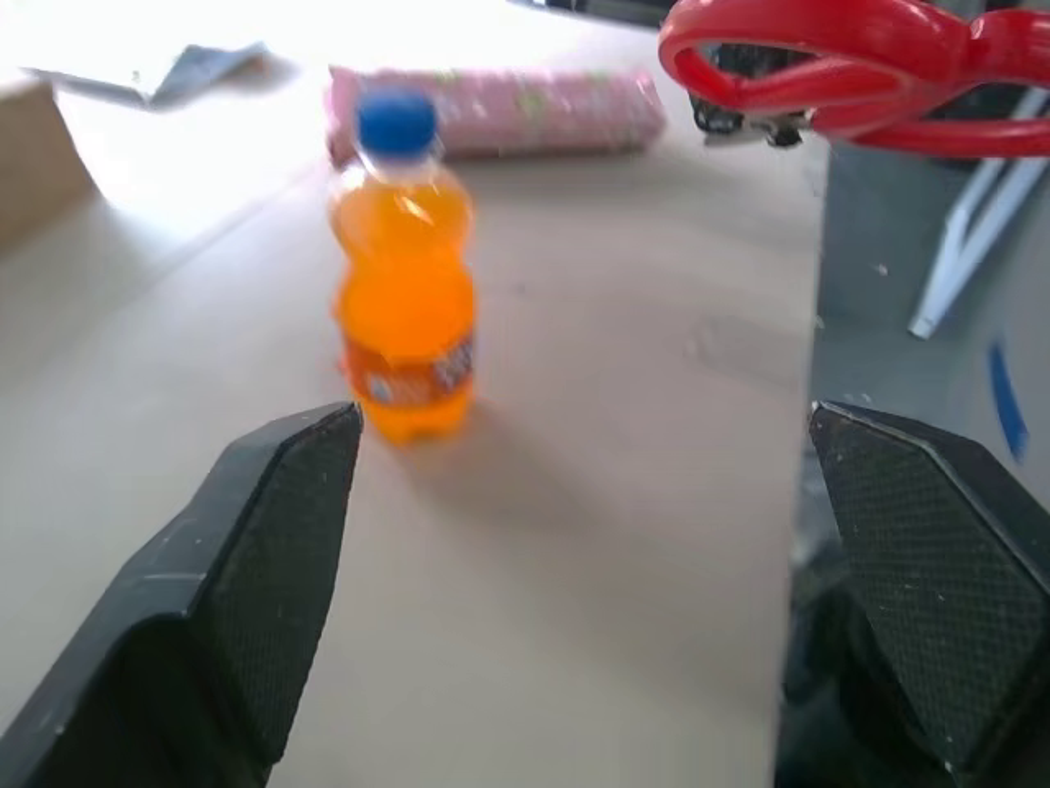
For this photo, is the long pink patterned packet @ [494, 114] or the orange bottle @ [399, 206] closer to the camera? the orange bottle
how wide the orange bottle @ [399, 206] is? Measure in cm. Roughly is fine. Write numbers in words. five centimetres
